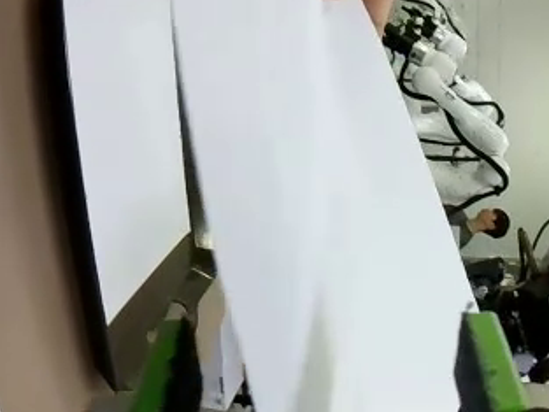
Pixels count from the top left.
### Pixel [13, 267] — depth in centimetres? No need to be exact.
43

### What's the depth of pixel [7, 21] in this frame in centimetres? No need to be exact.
40

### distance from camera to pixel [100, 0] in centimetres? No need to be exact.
50

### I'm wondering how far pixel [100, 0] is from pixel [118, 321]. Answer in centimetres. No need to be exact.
29

